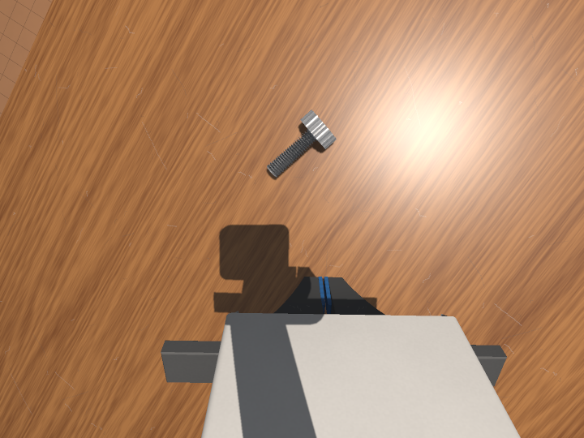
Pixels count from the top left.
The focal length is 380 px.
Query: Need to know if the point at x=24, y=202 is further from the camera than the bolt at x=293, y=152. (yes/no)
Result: yes
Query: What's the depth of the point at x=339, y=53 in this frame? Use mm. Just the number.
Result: 286
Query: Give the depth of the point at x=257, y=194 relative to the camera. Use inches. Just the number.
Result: 12.1
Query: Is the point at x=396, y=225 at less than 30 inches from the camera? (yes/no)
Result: yes
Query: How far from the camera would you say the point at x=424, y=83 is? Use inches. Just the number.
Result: 11.0
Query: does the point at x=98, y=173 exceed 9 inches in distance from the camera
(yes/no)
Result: yes
